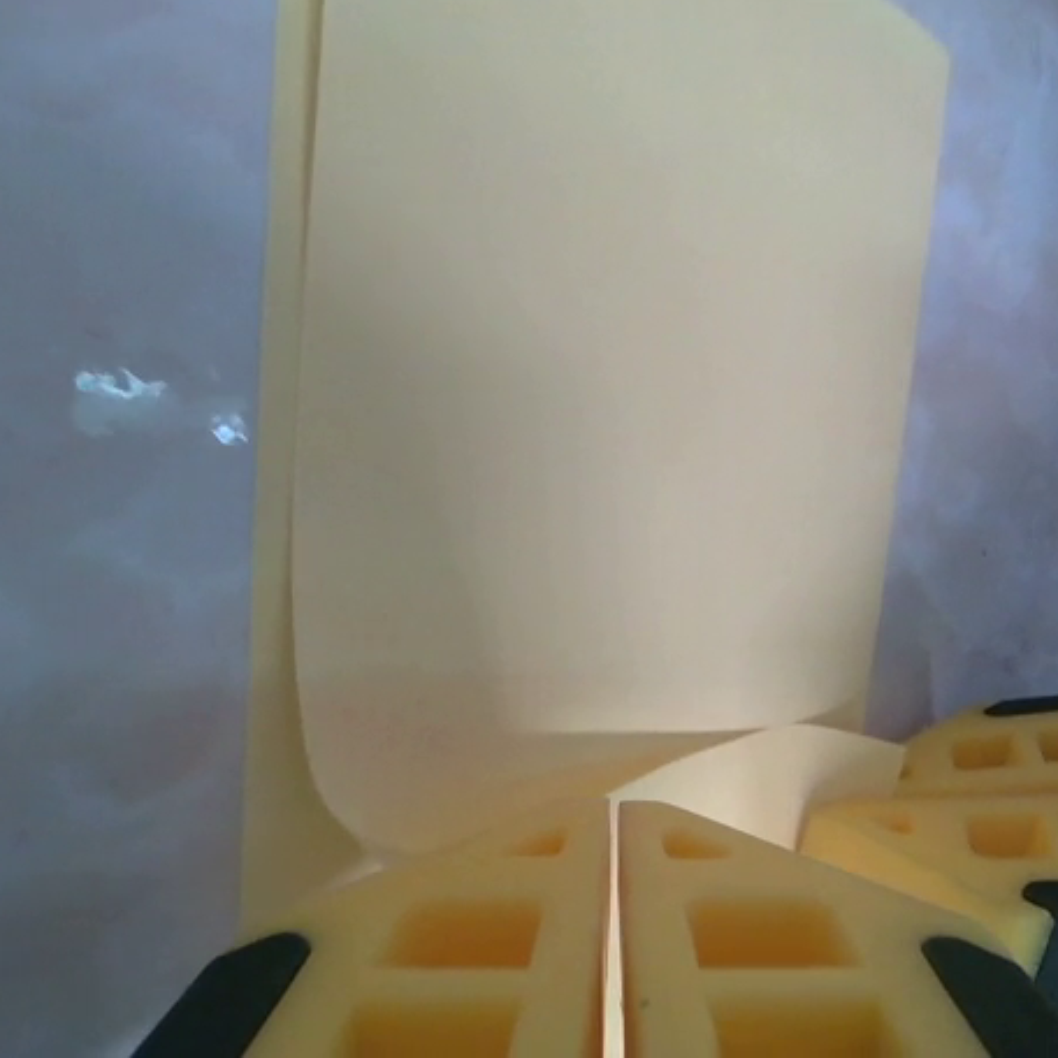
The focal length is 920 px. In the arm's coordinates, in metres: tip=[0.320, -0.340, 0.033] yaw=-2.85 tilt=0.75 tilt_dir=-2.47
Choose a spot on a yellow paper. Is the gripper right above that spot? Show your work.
Yellow paper: pixel (620, 182)
Where the gripper would land: (518, 778)
Offset right in the image ~ 0.015 m
Offset up in the image ~ 0.068 m
Image right, in the arm's axes = (cos(yaw), sin(yaw)) = (cos(-2.85), sin(-2.85)) = (-0.958, -0.287)
Image up, in the arm's axes = (-sin(yaw), cos(yaw)) = (0.287, -0.958)
Move = offset right * image right + offset up * image up = 0.015 * (-0.958, -0.287) + 0.068 * (0.287, -0.958) = (0.005, -0.069) m
New position = tip + move = (0.320, -0.340) + (0.005, -0.069) = (0.325, -0.409) m
Distance to move = sqrt(0.005**2 + (-0.069)**2) = 0.069 m
Lined up (within 0.02 m)? 0.069 >= 0.02, so no
